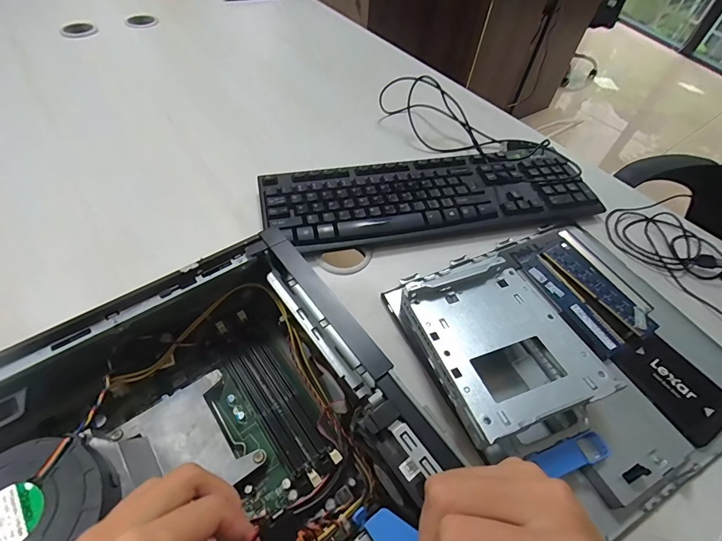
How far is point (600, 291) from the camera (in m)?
0.396
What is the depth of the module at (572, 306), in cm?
38.7
